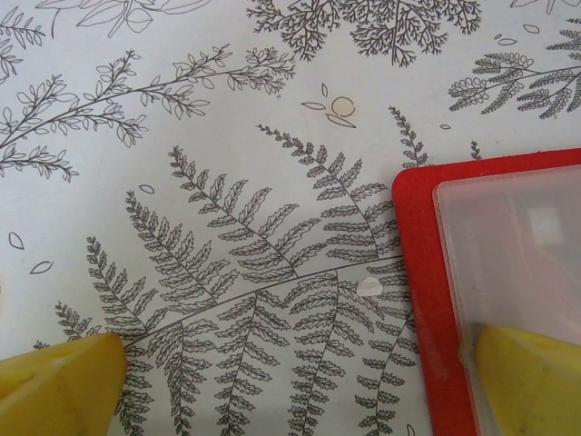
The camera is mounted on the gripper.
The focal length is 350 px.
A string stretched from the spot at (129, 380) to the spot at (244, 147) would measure 7.7 centimeters.
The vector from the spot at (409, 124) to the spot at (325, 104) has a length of 2.8 centimeters.
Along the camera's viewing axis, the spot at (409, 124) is 11.4 centimeters out.
